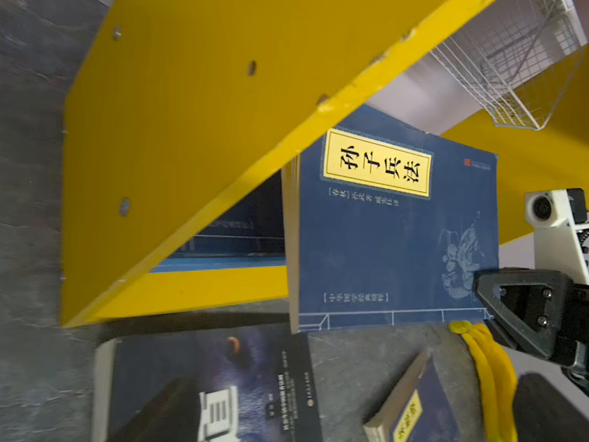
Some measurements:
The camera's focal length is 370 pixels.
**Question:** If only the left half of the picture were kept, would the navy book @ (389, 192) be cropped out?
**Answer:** yes

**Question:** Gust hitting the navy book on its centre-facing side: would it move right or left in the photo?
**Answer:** right

